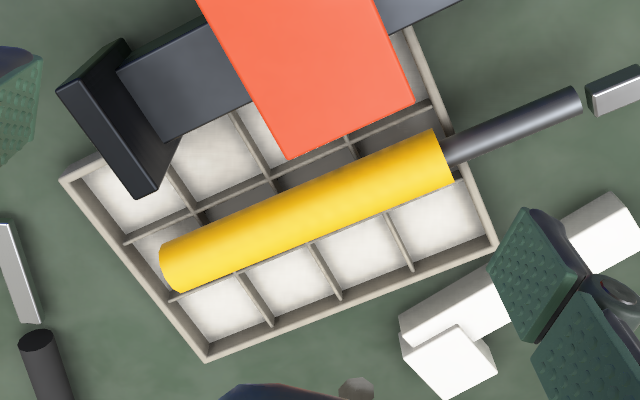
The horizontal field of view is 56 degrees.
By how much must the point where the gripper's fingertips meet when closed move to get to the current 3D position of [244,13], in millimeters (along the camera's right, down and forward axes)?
(-24, -74, 90)

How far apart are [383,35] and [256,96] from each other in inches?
2.55

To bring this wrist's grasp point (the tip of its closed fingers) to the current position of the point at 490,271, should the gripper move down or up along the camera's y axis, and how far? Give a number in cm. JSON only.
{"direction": "down", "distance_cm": 3.0}

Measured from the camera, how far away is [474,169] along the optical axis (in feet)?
1.334

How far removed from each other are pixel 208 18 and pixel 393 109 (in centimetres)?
9.5

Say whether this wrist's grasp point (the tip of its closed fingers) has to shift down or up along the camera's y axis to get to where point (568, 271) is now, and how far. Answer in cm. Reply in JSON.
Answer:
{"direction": "down", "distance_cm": 2.6}

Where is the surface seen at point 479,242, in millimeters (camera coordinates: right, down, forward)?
(112, 30, 421)

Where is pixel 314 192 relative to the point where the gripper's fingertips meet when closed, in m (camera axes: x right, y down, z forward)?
(0.006, 0.003, 0.188)

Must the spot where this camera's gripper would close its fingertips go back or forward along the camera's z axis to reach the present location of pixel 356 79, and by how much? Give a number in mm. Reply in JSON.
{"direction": "forward", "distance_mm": 106}

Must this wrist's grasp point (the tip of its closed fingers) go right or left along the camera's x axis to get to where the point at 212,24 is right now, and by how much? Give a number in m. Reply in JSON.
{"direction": "left", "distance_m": 0.038}

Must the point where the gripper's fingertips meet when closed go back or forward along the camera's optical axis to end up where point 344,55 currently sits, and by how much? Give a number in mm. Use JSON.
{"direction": "forward", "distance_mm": 100}

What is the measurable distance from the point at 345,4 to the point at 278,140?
0.235ft

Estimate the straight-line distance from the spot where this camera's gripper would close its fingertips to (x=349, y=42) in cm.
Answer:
11.8

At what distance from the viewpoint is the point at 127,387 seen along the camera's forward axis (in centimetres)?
50.1

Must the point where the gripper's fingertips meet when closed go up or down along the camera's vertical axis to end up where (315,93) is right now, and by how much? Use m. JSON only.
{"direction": "up", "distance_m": 0.042}

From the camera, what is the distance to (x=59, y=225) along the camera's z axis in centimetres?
42.2

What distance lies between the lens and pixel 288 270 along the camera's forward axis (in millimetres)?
438

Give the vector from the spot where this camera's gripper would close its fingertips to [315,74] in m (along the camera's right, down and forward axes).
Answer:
(0.007, -0.050, 0.105)

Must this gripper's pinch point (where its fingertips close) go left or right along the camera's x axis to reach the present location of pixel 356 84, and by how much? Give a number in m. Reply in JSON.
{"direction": "right", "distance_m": 0.026}

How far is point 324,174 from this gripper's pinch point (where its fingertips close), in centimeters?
19.7
